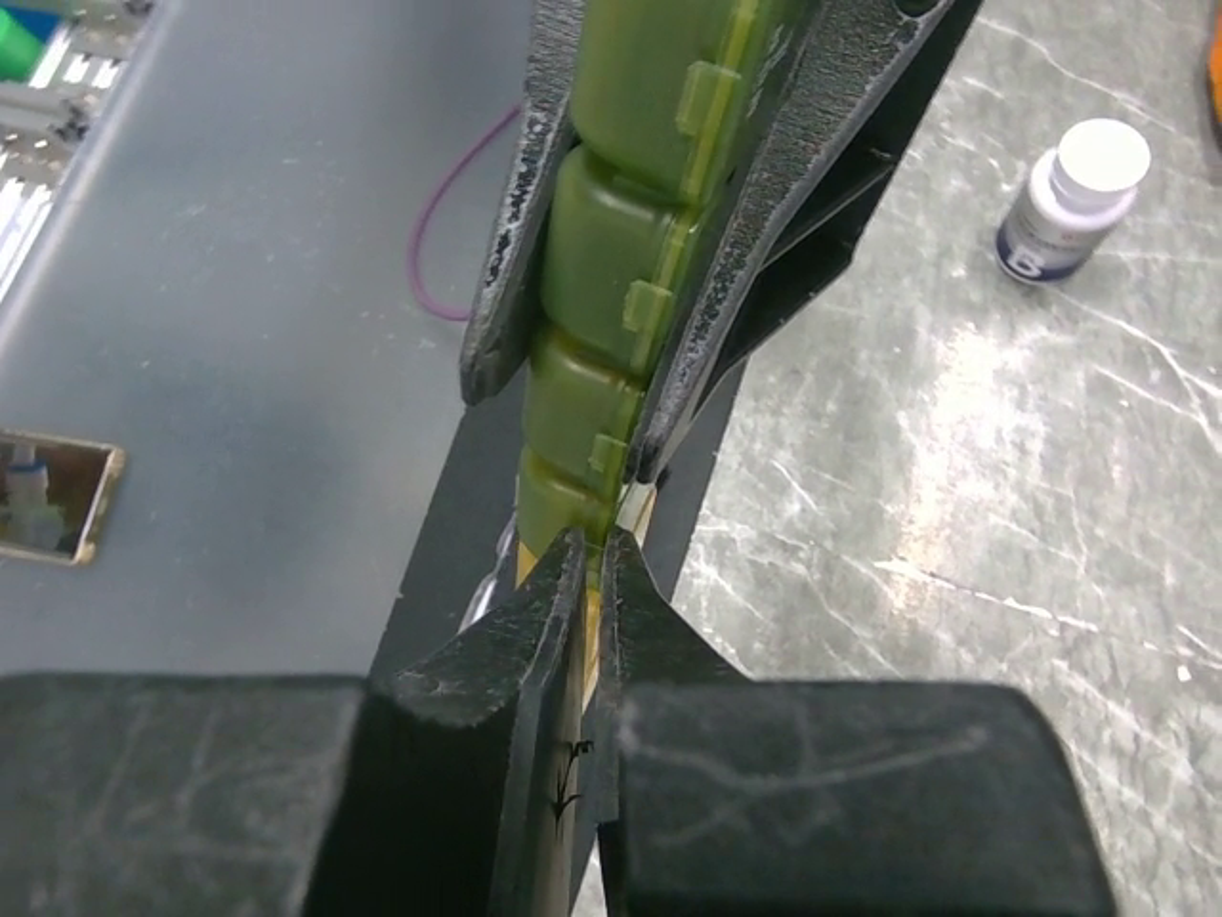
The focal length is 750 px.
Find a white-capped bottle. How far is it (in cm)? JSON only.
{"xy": [1079, 191], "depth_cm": 35.9}
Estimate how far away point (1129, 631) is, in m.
0.38
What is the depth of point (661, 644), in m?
0.09
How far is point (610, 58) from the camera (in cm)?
9.8
